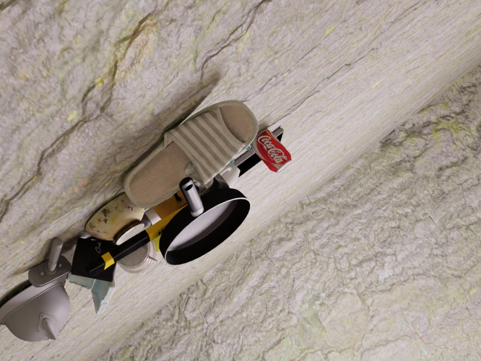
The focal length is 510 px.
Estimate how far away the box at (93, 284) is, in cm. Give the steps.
Endpoints: (68, 280), (114, 289)
Physical size ≈ 11.1 cm
Size in the image = √((114 - 68)² + (289 - 280)²) = 47 px
Depth = focal length × physical size / size in the image = 510 × 11.1 / 47 = 120.4 cm
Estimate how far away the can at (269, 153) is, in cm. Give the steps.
Endpoints: (257, 134), (284, 167)
Physical size ≈ 10.6 cm
Size in the image = √((284 - 257)² + (167 - 134)²) = 43 px
Depth = focal length × physical size / size in the image = 510 × 10.6 / 43 = 125.7 cm
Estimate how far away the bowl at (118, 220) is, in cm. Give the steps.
Endpoints: (87, 234), (128, 198)
Physical size ≈ 11.5 cm
Size in the image = √((128 - 87)² + (234 - 198)²) = 55 px
Depth = focal length × physical size / size in the image = 510 × 11.5 / 55 = 106.6 cm
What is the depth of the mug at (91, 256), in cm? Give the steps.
Endpoints: (72, 257), (115, 266)
Physical size ≈ 9.2 cm
Size in the image = √((115 - 72)² + (266 - 257)²) = 44 px
Depth = focal length × physical size / size in the image = 510 × 9.2 / 44 = 106.6 cm
